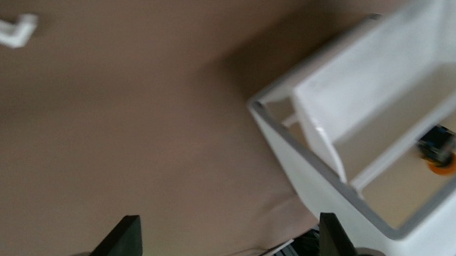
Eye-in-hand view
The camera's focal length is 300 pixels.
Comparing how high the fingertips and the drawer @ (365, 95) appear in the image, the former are lower.
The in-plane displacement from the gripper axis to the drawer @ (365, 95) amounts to 16.8 centimeters right and 5.5 centimeters up.
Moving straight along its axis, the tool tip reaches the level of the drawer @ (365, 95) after 25.6 centimeters.
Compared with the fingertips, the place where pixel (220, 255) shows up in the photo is lower.
